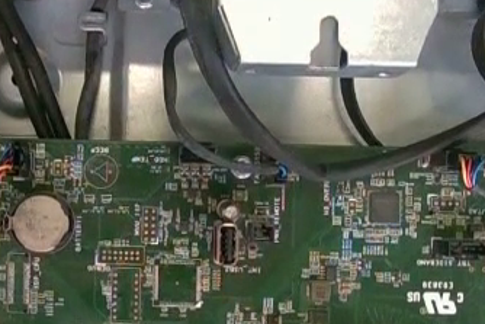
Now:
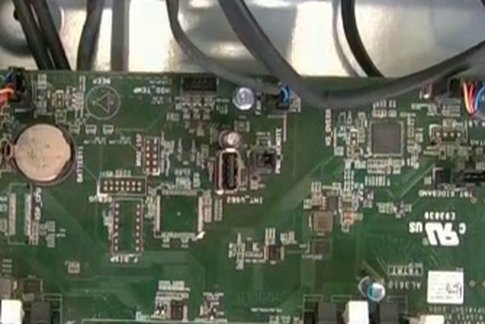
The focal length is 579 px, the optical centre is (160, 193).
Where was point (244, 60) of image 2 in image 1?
hidden
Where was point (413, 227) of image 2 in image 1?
[410, 296]
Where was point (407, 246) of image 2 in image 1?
[405, 315]
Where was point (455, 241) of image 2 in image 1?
[452, 310]
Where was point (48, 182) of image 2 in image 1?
[47, 252]
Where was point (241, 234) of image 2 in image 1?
[239, 304]
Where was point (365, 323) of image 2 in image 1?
out of view
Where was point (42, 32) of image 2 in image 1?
[40, 97]
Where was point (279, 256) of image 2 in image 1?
out of view
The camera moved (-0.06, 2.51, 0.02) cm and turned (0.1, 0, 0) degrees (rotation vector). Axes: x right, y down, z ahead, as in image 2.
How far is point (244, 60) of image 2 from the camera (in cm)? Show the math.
Match in image 1: hidden, so can't triangulate
Depth by eye ≈ 21.9 cm
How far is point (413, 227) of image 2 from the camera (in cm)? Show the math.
Match in image 1: (410, 296)
Lens distortion: small
Without the rotation = (410, 296) rotated by (-0.1, 0, 0) degrees = (410, 297)
Shift in y = 297 - 227 = 70 px
Pixels from centre = 297 - 193 = 104 px
Depth = (focal length × move down - pixels from centre × move ahead) / shift = (579 × 2.51 - 104 × 0.02) / 70 = (1453.29 - 2.08) / 70 = 1451.21 / 70 = 20.7 cm
